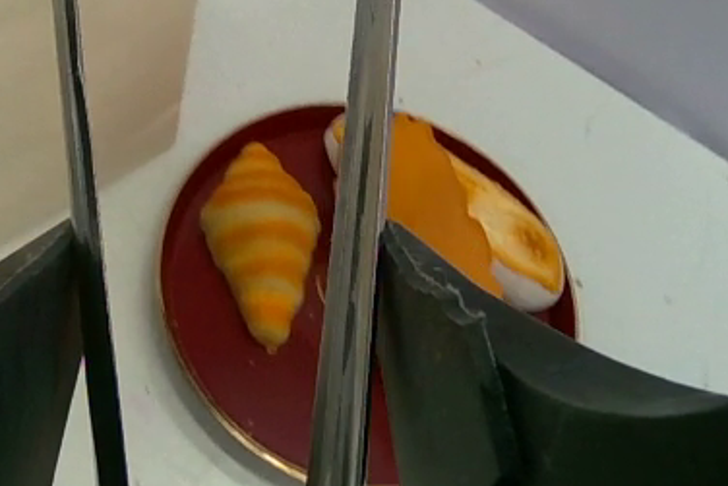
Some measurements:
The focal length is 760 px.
the dark red plate at <256, 390> → the pale-and-orange pastry at <260, 219> length: 111 mm
the pale-and-orange pastry at <260, 219> depth: 515 mm
the dark red plate observed depth: 492 mm
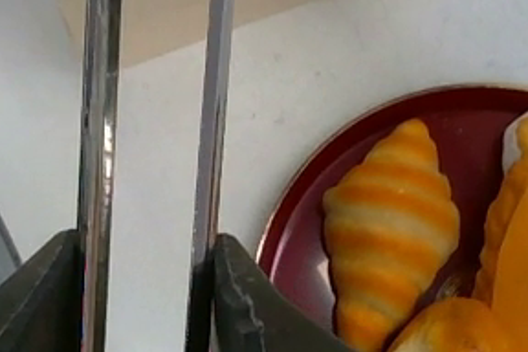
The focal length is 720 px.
the pale-and-orange pastry at <389, 213> → the dark red plate at <466, 120> length: 106 mm
the dark red plate depth: 482 mm
the pale-and-orange pastry at <389, 213> observed depth: 427 mm
